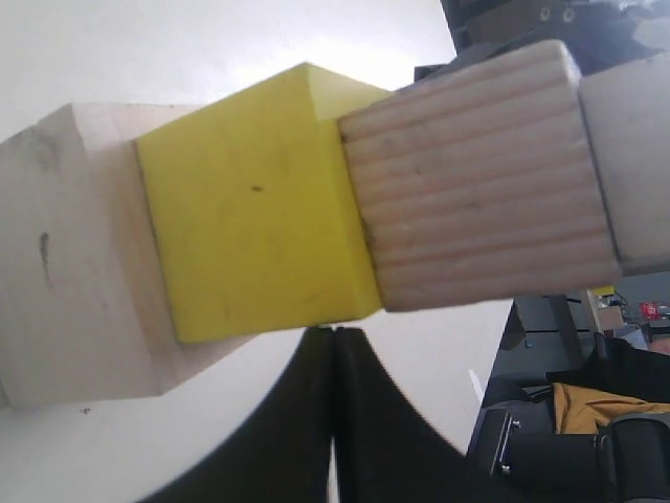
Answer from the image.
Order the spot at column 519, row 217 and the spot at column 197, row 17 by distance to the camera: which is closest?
spot at column 519, row 217
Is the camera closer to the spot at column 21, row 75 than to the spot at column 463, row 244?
no
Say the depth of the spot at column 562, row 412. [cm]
133.1
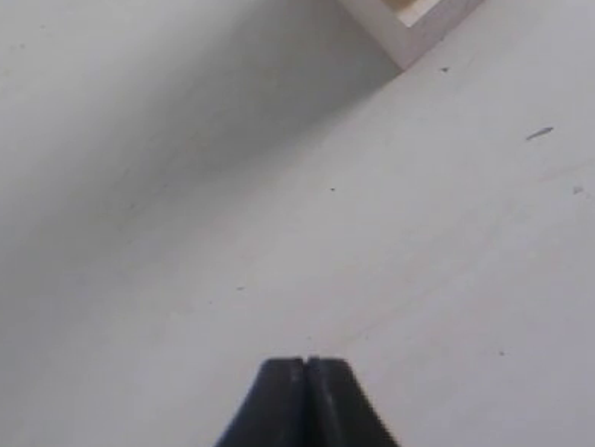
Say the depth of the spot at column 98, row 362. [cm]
38.6
